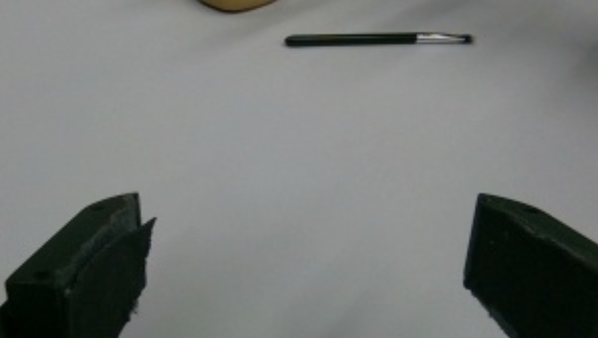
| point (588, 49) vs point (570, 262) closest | Point (570, 262). |
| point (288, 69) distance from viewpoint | 298 mm. |
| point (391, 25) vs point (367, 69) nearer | Point (367, 69). |
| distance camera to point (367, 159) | 248 mm. |
